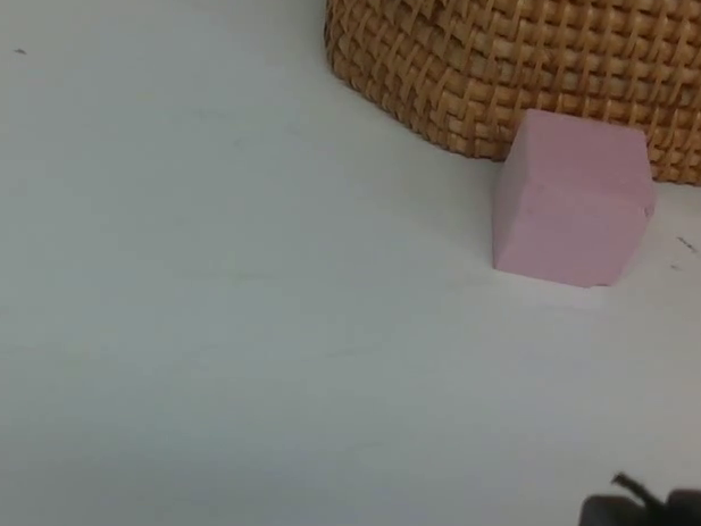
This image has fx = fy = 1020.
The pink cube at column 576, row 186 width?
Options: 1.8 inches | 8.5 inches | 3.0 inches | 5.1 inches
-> 1.8 inches
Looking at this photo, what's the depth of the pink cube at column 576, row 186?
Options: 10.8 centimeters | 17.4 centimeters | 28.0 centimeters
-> 28.0 centimeters
